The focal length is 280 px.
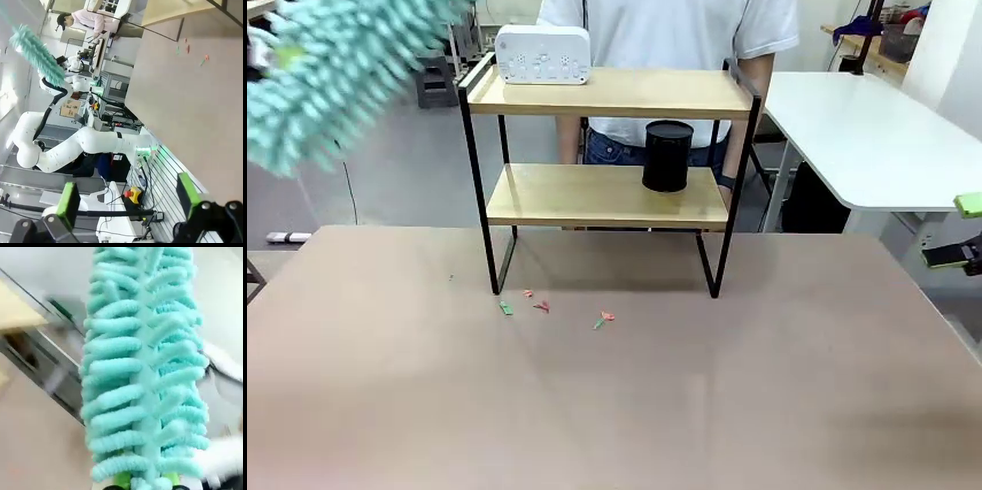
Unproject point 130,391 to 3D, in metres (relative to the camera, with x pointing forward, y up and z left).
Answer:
(0.114, -0.009, -0.004)

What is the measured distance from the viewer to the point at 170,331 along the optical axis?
11.8cm

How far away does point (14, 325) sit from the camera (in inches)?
17.94

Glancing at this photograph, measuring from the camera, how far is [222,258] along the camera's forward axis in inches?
123.77

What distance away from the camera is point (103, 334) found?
0.401 feet

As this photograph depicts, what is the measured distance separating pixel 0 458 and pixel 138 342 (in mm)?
645

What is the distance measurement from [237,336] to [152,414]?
141.51 inches

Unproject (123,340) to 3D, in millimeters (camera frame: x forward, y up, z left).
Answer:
(119, 12, -1)

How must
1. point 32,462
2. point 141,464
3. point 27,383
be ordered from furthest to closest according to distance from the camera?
point 27,383, point 32,462, point 141,464

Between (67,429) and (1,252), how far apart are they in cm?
192.8

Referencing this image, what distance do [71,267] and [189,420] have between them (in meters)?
3.40

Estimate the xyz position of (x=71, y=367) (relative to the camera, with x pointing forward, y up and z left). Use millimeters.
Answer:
(1869, 6, 339)

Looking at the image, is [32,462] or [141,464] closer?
[141,464]

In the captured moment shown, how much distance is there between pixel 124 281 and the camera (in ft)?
0.41

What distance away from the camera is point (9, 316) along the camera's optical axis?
18.20 inches

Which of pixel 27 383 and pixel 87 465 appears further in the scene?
pixel 27 383

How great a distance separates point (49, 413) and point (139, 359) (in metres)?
0.91

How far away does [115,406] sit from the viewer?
4.50 inches

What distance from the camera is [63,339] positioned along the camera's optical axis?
6.546ft

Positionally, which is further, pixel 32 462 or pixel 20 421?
pixel 20 421

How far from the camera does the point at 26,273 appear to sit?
267.2 centimetres

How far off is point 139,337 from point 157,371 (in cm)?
1.7

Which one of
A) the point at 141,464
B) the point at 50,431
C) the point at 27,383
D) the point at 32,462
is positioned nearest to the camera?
the point at 141,464
